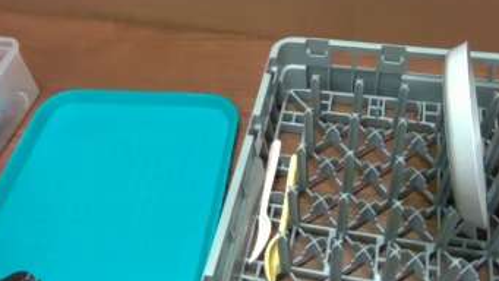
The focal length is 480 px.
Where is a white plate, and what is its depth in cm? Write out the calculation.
Pixel: (463, 117)
Opposite edges: (453, 50), (474, 224)
Size in pixels = sqrt((474 - 453)^2 + (224 - 50)^2) = 175 px
True size: about 15.6 cm
Depth = focal length * true size / size in pixels = 480 * 15.6 / 175 = 42.8 cm
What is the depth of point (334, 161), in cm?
59.1
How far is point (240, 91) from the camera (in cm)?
70.0
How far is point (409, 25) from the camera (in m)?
0.681
